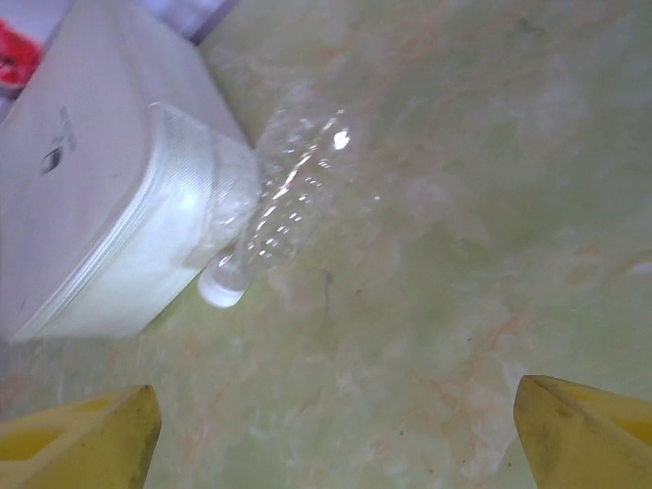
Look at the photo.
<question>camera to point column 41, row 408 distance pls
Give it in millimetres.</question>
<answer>433 millimetres</answer>
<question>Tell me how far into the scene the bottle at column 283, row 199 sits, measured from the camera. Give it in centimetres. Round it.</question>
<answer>29 centimetres</answer>
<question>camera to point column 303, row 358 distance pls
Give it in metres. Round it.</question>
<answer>0.26 metres</answer>
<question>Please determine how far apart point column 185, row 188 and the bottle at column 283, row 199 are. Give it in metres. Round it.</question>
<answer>0.07 metres</answer>
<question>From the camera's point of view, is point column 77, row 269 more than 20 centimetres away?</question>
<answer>Yes</answer>
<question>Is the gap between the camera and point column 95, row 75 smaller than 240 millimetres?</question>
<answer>No</answer>
